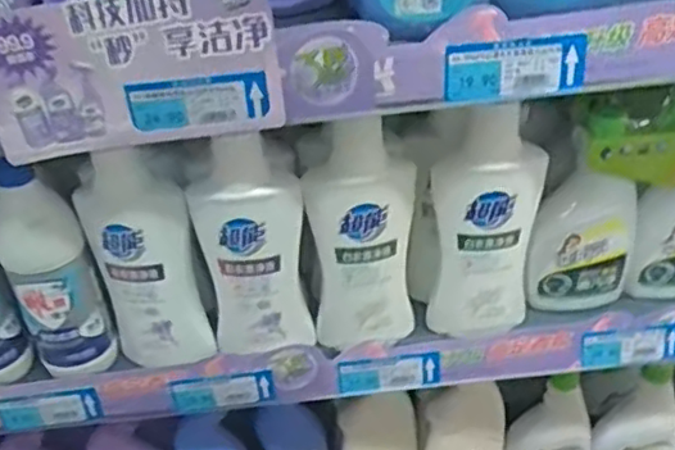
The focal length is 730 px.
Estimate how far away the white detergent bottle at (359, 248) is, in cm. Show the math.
Endpoints: (357, 118), (357, 347)
Actual span ~ 20.6 cm
Span in pixels = 347 - 118 = 229 px
Distance from the camera = focal length * actual span / span in pixels = 730 * 20.6 / 229 = 65.7 cm
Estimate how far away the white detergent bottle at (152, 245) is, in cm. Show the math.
Endpoints: (113, 149), (185, 364)
Actual span ~ 20.5 cm
Span in pixels = sqrt((185 - 113)**2 + (364 - 149)**2) = 227 px
Distance from the camera = focal length * actual span / span in pixels = 730 * 20.5 / 227 = 65.9 cm
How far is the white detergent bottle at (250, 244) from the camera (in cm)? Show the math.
Endpoints: (234, 134), (263, 353)
Actual span ~ 19.8 cm
Span in pixels = sqrt((263 - 234)**2 + (353 - 134)**2) = 221 px
Distance from the camera = focal length * actual span / span in pixels = 730 * 19.8 / 221 = 65.4 cm
